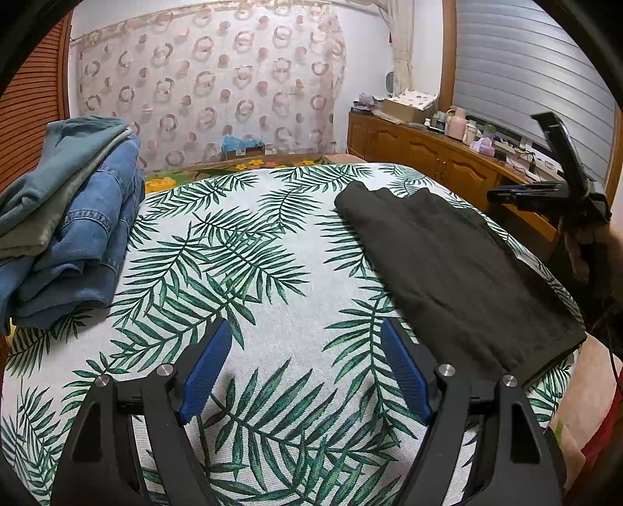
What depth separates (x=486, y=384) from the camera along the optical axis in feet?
0.20

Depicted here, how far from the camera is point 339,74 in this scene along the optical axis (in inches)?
61.06

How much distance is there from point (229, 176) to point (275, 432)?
0.34 metres

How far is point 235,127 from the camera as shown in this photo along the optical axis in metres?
1.59

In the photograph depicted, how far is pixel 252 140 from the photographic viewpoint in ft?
5.52

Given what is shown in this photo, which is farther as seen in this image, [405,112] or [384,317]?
[405,112]

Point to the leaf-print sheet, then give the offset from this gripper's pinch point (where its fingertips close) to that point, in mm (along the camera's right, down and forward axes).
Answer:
(253, 272), offset (-42, -26, 60)

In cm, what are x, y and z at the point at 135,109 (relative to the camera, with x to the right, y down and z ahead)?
(-125.2, -112.4, 116.1)

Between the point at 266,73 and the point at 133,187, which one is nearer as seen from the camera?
the point at 133,187

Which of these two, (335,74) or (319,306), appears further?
(335,74)

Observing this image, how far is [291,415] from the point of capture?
108 millimetres

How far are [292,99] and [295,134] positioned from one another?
1.009ft

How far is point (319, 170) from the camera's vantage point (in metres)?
0.36

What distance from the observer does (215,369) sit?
0.293 feet

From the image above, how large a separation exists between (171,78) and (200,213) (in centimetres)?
176.1

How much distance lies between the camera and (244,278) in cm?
18.6

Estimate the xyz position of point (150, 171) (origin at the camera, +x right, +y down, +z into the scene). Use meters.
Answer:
(-1.213, -0.706, 1.496)

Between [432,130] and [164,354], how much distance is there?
1.85 meters
